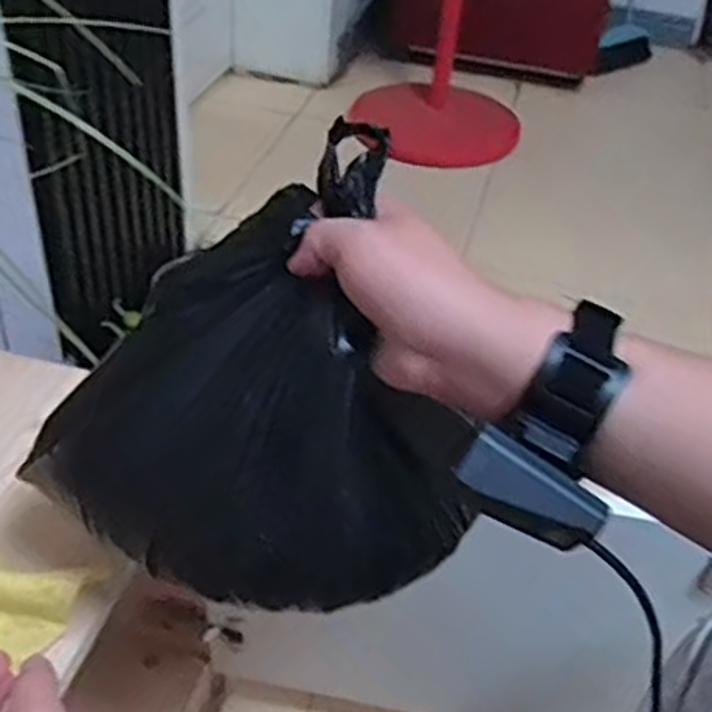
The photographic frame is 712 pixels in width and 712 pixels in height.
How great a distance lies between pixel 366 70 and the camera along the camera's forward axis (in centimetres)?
278.5

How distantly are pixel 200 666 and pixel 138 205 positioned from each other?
79.6cm

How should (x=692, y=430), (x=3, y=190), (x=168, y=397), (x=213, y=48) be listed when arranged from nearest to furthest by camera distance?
(x=692, y=430) → (x=168, y=397) → (x=3, y=190) → (x=213, y=48)

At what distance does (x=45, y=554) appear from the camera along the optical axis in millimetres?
623

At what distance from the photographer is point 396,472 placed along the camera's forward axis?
47.8cm

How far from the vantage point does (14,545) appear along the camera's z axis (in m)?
0.629

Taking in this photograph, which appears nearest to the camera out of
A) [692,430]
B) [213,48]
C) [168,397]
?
[692,430]

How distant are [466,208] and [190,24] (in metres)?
0.953

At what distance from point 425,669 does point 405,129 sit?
1595 millimetres

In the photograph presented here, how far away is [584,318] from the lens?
0.394m

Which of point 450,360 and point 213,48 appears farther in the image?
point 213,48

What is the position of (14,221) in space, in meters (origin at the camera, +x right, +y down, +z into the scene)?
(-0.440, -0.174, 1.153)

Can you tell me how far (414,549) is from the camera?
50.2cm

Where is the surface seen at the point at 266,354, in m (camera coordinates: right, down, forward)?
(-0.045, -0.001, 0.442)

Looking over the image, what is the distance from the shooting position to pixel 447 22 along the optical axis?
252.1 cm

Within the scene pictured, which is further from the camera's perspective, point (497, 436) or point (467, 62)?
point (467, 62)

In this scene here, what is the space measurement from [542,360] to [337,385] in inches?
4.32

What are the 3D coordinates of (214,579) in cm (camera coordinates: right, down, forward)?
(-7.6, 12.0, 47.6)

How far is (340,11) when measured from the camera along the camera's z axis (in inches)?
105.31

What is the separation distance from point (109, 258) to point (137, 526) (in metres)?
0.993

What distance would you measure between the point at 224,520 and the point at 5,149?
2.602 feet

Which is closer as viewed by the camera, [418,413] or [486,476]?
[486,476]

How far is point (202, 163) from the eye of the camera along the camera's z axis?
7.932ft
